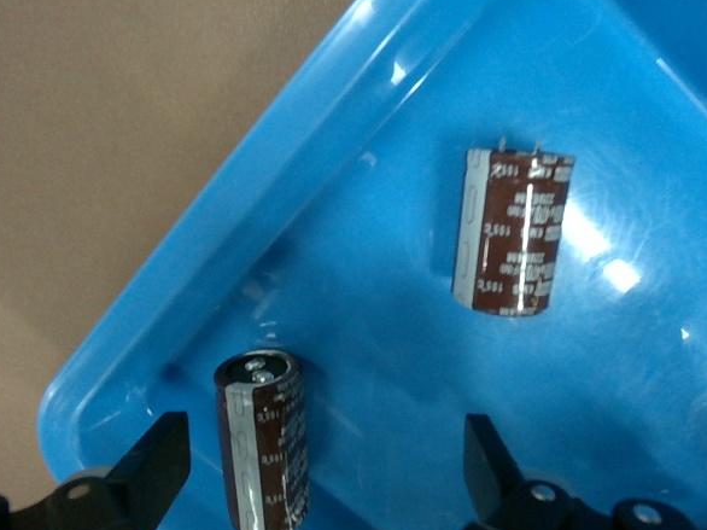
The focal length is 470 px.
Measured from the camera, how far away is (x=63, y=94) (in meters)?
0.16

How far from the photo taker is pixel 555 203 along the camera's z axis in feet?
0.41

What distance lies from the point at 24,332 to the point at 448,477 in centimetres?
17.8

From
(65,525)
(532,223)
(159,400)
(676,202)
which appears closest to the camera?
(65,525)

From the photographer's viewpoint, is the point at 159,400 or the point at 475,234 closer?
the point at 475,234

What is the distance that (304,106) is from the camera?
121mm

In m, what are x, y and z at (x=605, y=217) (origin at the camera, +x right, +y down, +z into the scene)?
(0.082, -0.015, 0.151)

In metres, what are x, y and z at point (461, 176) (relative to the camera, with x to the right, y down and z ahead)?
(0.035, -0.028, 0.151)

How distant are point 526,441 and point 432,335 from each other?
0.187 ft

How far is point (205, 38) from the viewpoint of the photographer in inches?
5.88

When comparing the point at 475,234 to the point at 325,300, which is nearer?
the point at 475,234

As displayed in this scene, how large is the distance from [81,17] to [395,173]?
0.373 ft

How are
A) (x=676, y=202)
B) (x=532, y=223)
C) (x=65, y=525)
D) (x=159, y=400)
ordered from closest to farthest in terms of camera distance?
(x=65, y=525)
(x=532, y=223)
(x=676, y=202)
(x=159, y=400)

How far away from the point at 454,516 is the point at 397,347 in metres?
0.08

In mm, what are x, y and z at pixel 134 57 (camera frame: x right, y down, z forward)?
(-72, -68, 153)

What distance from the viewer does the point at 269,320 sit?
171 mm

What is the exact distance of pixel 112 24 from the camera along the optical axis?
0.15 meters

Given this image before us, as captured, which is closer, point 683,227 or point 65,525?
point 65,525

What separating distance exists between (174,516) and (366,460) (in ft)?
0.24

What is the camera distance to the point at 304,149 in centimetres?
12.7

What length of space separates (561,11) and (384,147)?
0.07 m

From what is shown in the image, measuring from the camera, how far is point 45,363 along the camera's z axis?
18.9 centimetres

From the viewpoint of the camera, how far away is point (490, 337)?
0.17 meters
